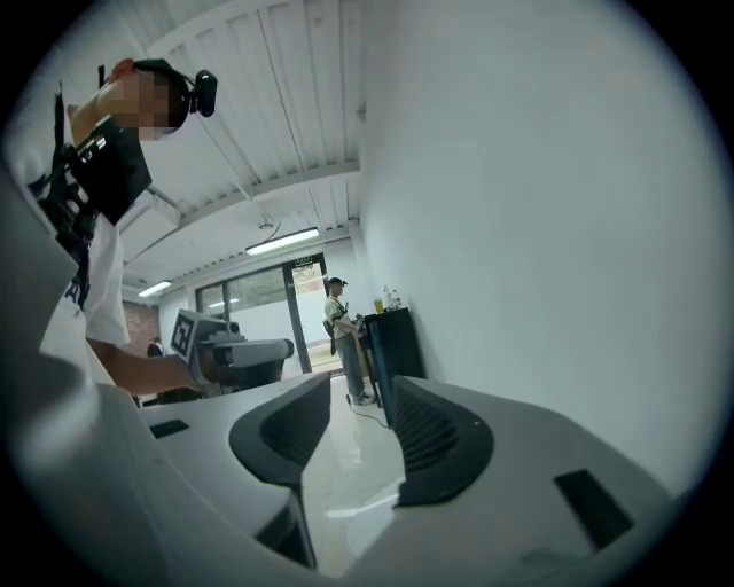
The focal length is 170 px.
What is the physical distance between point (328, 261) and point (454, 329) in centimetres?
292.8

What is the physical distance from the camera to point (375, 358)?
1453 mm

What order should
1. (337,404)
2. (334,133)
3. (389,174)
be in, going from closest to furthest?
(389,174) < (334,133) < (337,404)

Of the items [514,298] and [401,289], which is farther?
[401,289]

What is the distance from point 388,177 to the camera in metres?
1.221

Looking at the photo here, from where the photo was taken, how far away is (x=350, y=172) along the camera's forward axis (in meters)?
1.869

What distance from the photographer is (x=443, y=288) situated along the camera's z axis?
899mm

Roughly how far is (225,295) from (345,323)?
129.37 inches

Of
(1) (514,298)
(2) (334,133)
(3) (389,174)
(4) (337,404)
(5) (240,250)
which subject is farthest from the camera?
(5) (240,250)

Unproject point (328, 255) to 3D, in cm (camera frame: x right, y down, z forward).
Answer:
(-69.4, -73.6, 343.5)

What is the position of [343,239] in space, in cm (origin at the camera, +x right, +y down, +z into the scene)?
(-39.7, -107.8, 346.8)

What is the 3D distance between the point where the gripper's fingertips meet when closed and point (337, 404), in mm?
2514

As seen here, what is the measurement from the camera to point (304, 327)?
347.7 cm

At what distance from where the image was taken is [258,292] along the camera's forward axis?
11.583ft

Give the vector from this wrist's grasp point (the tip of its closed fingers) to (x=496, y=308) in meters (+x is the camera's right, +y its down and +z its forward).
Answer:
(0.494, 0.012, 0.433)

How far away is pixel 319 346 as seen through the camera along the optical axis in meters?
3.448

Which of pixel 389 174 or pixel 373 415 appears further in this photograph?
pixel 373 415

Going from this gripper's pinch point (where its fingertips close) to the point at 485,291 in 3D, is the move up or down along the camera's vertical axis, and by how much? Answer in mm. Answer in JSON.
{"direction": "up", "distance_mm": 51}

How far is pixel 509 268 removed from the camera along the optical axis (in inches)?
17.45

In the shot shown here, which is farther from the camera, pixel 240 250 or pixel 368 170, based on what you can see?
pixel 240 250

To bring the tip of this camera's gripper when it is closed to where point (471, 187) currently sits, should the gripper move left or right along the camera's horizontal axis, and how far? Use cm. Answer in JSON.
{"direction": "right", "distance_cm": 39.1}

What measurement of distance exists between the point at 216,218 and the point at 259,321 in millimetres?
2274

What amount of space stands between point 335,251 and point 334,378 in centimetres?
260.4

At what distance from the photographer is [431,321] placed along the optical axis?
1.145 m

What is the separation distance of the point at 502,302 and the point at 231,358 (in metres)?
0.734

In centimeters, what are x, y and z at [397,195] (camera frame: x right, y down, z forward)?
(25.4, -70.4, 116.3)

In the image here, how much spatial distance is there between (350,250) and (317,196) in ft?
4.259
